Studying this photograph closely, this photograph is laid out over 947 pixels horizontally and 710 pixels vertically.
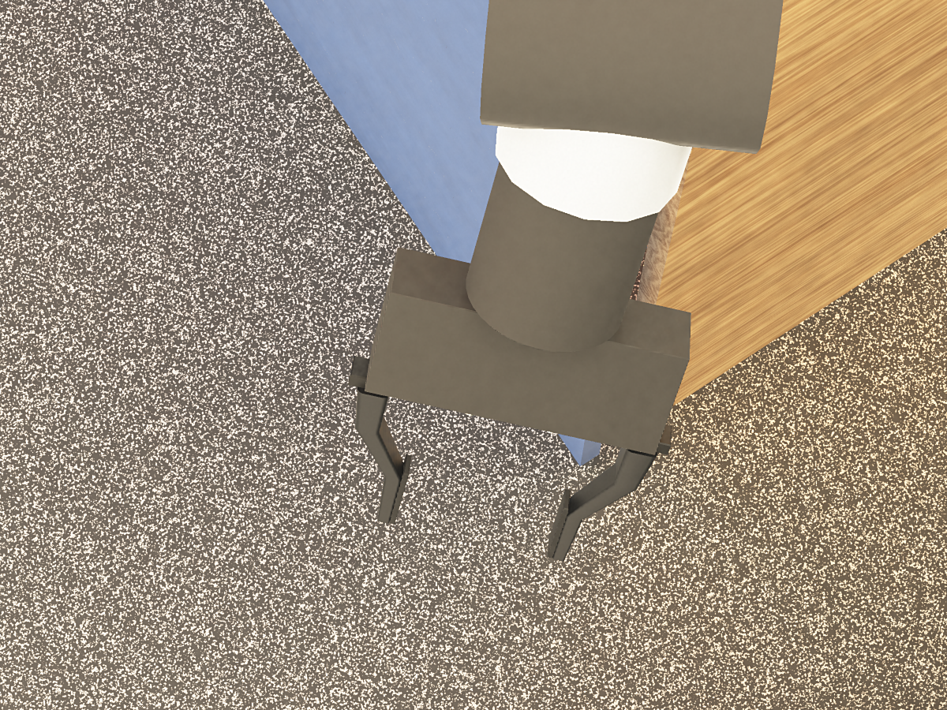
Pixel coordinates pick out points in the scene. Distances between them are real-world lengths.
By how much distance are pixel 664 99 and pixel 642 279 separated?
3.208ft

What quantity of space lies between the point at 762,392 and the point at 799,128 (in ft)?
2.364

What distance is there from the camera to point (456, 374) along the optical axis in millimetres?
1106

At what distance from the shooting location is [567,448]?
2.412 metres

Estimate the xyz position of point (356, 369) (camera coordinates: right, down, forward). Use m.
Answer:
(-0.048, 0.006, 1.125)

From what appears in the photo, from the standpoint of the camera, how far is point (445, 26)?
5.895ft

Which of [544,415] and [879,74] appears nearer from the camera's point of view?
[544,415]

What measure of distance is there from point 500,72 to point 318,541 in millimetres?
1454

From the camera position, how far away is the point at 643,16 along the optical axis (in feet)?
3.147

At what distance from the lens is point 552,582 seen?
2385 millimetres

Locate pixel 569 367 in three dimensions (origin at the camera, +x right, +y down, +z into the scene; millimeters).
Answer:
(38, 5, 1098)

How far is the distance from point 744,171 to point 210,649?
0.832 m

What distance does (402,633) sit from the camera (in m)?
2.376

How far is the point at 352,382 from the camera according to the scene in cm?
112.4

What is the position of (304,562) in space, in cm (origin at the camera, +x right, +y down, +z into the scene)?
(-14.7, 17.9, 239.1)

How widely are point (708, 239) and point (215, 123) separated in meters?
0.743

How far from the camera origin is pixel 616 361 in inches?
43.09

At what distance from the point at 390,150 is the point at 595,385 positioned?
125.3 cm

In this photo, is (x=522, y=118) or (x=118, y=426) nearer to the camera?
(x=522, y=118)

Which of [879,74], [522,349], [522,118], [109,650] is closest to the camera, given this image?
[522,118]

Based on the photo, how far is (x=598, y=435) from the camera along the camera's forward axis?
1121 mm

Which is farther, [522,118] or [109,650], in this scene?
[109,650]

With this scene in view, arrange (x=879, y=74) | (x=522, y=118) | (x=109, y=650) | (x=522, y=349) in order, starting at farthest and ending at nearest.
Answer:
(x=109, y=650)
(x=879, y=74)
(x=522, y=349)
(x=522, y=118)
